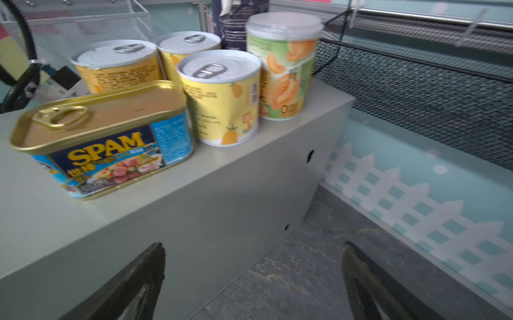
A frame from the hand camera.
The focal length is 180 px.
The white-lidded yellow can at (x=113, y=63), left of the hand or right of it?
left
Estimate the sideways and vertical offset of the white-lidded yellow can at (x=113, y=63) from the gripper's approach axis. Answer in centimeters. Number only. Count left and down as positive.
(11.9, -8.2)
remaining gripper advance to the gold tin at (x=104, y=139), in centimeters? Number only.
4.7
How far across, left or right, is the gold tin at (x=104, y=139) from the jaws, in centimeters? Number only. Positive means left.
9.4
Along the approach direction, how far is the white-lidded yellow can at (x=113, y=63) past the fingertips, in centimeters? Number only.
11.2
